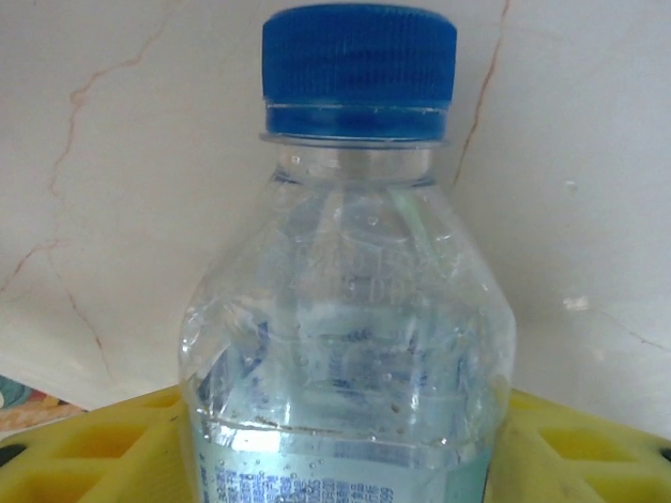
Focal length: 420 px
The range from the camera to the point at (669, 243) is 10 centimeters.
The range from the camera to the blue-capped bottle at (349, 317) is 7 centimeters.
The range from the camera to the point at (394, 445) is 7 centimeters.
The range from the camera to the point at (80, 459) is 6 centimeters.
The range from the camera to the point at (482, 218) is 10 centimeters.
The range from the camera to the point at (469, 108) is 10 centimeters.
